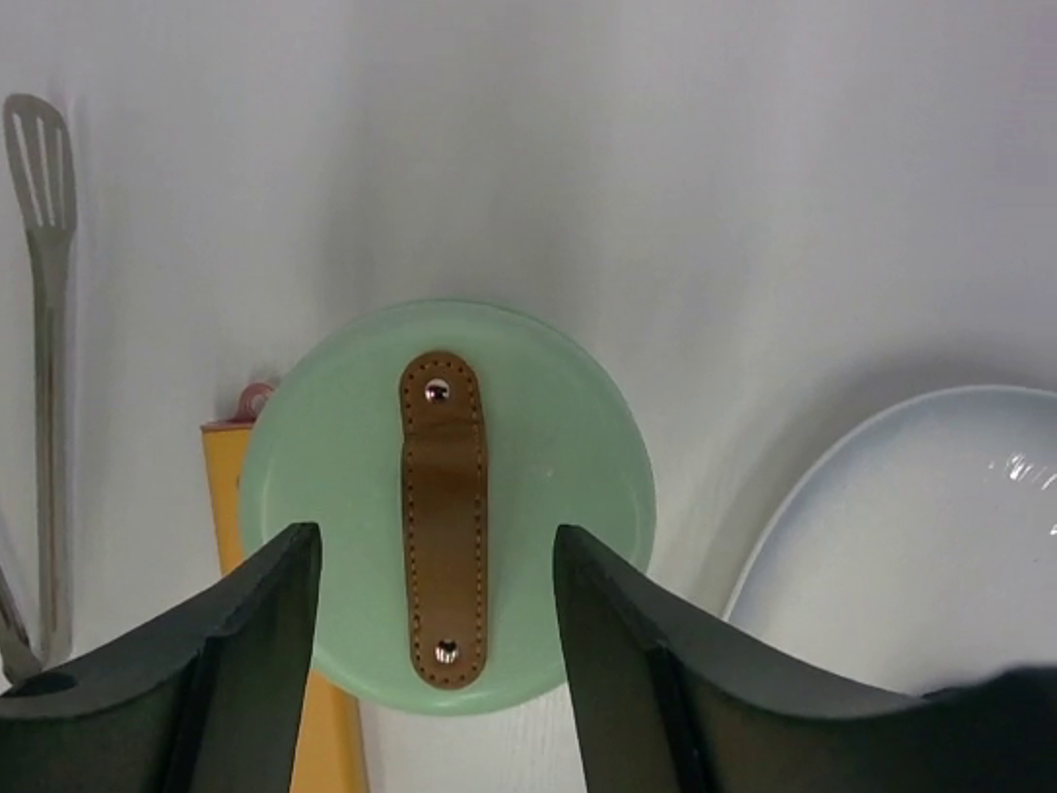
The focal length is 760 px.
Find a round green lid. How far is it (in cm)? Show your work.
Location: (566, 449)
Edge pixels: (347, 326), (557, 683)
Size in pixels = √((557 - 347)² + (683 - 326)²) = 414 px
True size ≈ 10.2 cm
Distance = focal length × true size / size in pixels = 760 × 10.2 / 414 = 18.7 cm
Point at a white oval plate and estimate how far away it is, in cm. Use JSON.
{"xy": [898, 572], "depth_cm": 32.9}
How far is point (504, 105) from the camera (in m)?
0.323
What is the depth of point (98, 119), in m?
0.339
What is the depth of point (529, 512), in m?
0.184
